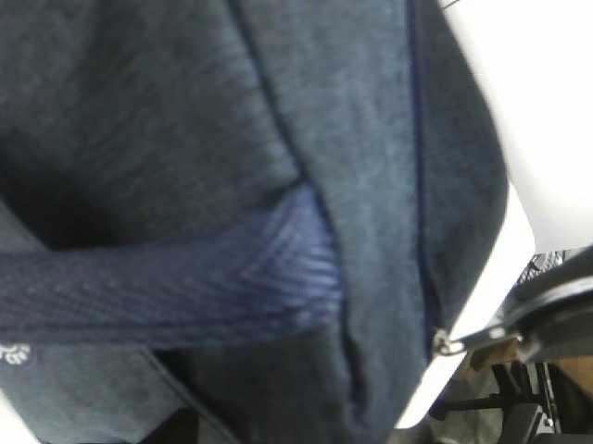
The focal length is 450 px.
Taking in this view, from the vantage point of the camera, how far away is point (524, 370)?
969 mm

